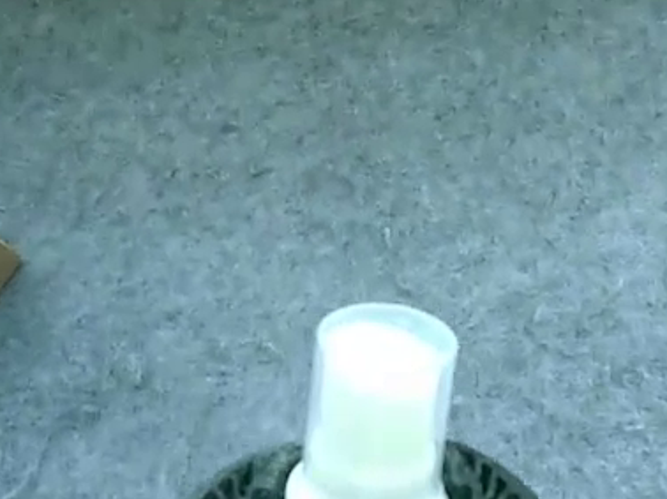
**Question:** Depth of pixel [219, 55] from the viewer, in cm?
**Answer:** I'd estimate 38.7 cm.

**Question:** Depth of pixel [322, 71] from the viewer, in cm?
**Answer:** I'd estimate 37.4 cm.

**Question:** Depth of pixel [503, 71] from the viewer, in cm?
**Answer:** I'd estimate 35.6 cm.

**Question:** Depth of pixel [344, 327] from the viewer, in cm?
**Answer:** I'd estimate 11.5 cm.

**Question:** Depth of pixel [576, 302] from the viewer, in cm?
**Answer:** I'd estimate 31.6 cm.

**Question:** Depth of pixel [311, 205] from the viewer, in cm?
**Answer:** I'd estimate 35.3 cm.

**Question:** depth from camera for pixel [655, 404]
Report lengths in cm.
**Answer:** The depth is 29.6 cm.

